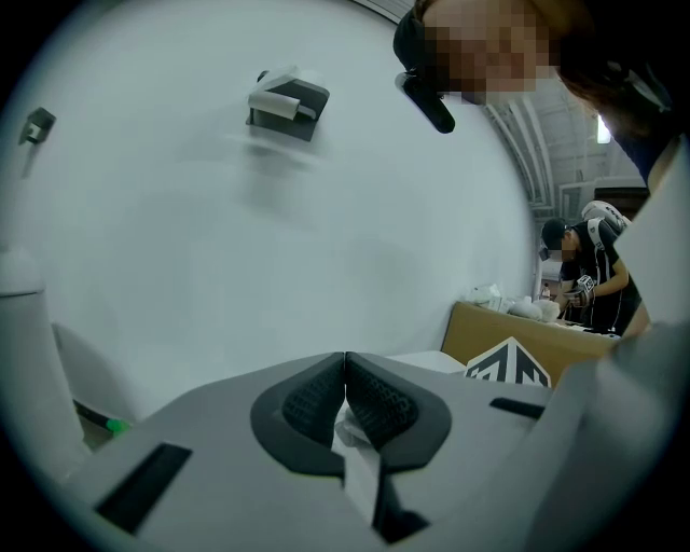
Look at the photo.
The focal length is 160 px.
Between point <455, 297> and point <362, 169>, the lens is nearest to point <362, 169>.
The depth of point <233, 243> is 312 millimeters.
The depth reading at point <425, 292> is 548 millimeters.
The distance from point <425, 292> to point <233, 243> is 596 millimeters.
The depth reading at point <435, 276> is 561 millimeters.
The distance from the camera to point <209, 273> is 295 millimeters.
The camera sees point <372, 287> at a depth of 457 millimeters.
